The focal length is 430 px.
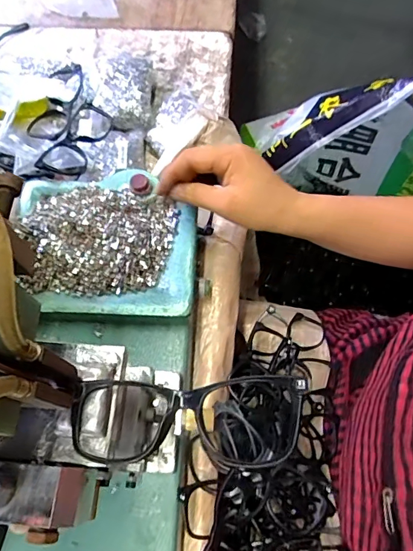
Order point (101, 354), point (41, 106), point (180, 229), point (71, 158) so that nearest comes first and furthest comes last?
point (101, 354)
point (180, 229)
point (71, 158)
point (41, 106)

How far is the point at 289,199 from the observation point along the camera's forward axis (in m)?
0.388

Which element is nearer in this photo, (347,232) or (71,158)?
(347,232)

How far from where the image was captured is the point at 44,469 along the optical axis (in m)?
0.244

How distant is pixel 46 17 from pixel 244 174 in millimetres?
663

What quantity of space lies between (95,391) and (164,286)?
0.577ft

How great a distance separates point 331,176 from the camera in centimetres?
92.4

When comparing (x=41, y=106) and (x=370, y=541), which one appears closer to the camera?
(x=370, y=541)

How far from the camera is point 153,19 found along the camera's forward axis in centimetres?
80.4

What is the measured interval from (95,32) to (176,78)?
0.657 feet

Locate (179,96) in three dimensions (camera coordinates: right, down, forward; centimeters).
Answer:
(-4.0, -26.4, 62.7)

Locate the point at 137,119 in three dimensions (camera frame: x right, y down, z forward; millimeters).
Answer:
(-95, -215, 587)

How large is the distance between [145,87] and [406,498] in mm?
578

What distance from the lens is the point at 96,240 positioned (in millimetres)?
437

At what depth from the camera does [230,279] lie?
19.64 inches

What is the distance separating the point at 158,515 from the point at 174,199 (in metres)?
0.281

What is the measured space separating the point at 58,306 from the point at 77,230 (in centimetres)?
8.1

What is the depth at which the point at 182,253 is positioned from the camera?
441 mm

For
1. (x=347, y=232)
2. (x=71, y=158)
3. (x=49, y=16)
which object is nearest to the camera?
(x=347, y=232)

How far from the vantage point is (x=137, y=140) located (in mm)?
575

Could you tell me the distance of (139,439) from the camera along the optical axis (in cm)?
34.6

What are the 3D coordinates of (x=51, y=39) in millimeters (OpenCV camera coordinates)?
(-270, -409, 738)

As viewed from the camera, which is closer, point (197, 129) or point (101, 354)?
point (101, 354)
